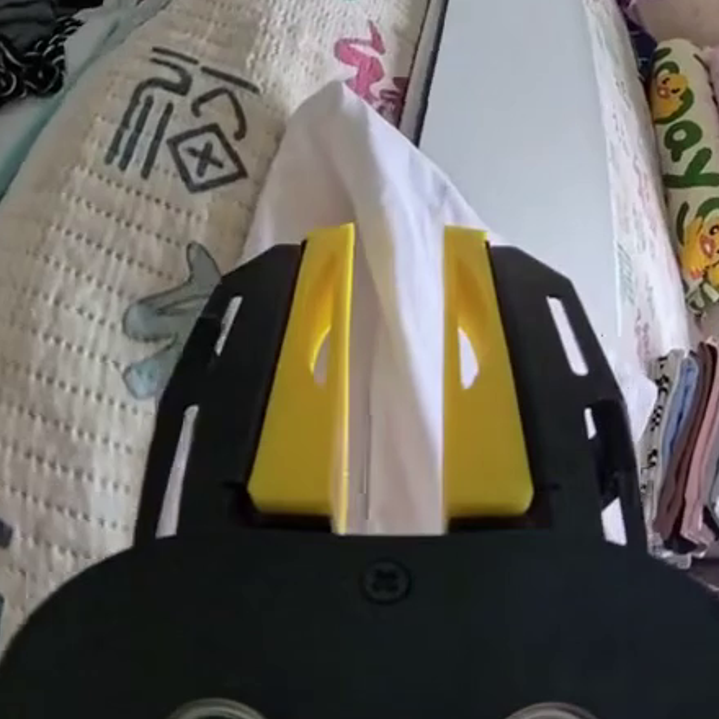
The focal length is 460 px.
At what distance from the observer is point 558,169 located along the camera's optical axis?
0.426 meters

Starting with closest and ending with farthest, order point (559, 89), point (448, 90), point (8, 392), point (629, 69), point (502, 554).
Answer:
point (502, 554) < point (8, 392) < point (448, 90) < point (559, 89) < point (629, 69)

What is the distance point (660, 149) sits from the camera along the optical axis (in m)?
1.205

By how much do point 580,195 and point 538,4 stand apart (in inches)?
11.56

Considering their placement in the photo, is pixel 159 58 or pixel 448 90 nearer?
pixel 159 58

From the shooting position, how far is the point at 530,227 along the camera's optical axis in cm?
35.6

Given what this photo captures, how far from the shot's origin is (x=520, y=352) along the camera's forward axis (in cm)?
8.5

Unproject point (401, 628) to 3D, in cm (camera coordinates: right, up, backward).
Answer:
(0.4, -3.3, -5.2)

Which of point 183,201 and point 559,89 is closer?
point 183,201

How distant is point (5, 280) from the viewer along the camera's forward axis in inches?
5.58

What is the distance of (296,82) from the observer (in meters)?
0.203

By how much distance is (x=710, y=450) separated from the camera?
679mm

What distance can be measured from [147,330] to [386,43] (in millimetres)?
251

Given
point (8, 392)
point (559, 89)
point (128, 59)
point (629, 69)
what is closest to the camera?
point (8, 392)

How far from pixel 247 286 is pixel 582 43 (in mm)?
859

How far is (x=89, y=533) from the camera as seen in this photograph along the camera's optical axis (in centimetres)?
13.9

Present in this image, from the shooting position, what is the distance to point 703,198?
1089 millimetres

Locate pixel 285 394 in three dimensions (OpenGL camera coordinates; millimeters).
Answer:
(-13, -7, -83)

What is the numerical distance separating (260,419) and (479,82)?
0.349 m

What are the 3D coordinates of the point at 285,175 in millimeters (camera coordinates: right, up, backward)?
(-34, 79, -188)

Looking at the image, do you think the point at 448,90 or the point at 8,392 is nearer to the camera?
the point at 8,392

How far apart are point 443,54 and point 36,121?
358mm

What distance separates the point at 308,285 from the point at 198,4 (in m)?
0.195
